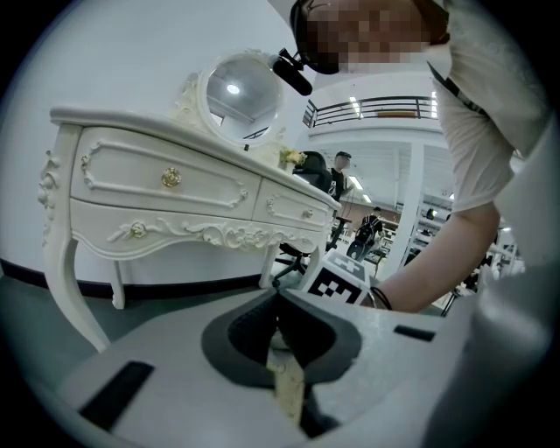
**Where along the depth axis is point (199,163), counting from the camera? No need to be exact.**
21 centimetres

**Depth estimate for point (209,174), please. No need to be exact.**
23 centimetres

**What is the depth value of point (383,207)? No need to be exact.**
480 centimetres

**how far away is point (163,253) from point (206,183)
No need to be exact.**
58 centimetres

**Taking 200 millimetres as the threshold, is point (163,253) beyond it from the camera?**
yes

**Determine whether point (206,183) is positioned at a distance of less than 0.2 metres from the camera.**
no

